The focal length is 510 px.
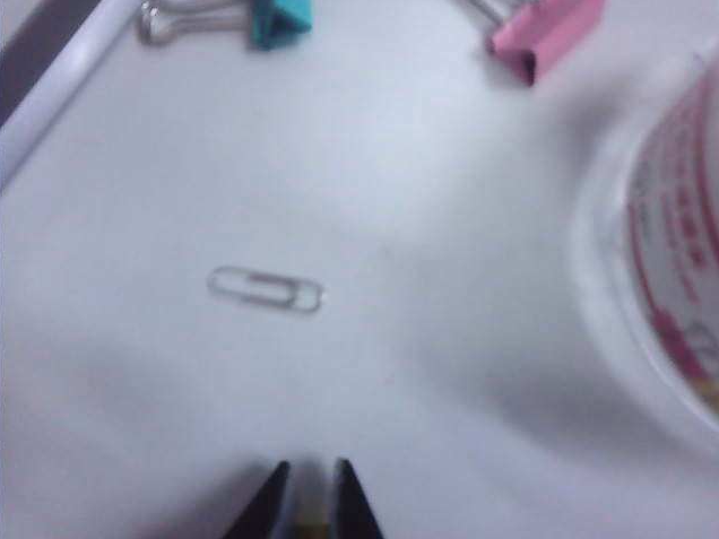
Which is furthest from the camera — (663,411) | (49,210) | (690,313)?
(49,210)

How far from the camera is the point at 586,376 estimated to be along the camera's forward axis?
112 mm

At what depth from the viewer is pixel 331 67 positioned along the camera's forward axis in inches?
5.38

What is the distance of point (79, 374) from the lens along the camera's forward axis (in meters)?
0.124

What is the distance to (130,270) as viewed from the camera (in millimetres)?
128

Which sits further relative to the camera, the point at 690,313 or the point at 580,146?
the point at 580,146

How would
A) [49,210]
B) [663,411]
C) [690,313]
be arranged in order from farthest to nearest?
[49,210], [663,411], [690,313]

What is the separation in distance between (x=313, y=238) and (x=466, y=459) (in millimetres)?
61

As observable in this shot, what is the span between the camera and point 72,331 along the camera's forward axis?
126mm

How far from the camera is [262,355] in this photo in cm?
12.0

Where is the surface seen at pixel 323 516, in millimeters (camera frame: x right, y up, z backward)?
(-8, -53, -110)

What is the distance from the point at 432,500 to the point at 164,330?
7.3 centimetres

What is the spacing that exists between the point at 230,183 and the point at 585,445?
0.103m

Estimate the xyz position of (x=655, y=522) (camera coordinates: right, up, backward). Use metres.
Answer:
(0.061, -0.052, -0.104)

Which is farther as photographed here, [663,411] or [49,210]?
[49,210]

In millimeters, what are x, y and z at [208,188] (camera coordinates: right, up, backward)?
(-38, 21, -132)

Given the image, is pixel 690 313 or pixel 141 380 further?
pixel 141 380

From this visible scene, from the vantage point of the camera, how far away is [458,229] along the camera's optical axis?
0.123 m

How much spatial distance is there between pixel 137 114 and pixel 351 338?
84 millimetres

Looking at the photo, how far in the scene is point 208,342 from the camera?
0.122 meters

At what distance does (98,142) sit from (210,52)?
0.126ft

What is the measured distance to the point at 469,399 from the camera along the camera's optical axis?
113 mm

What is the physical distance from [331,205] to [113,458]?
7.7 cm
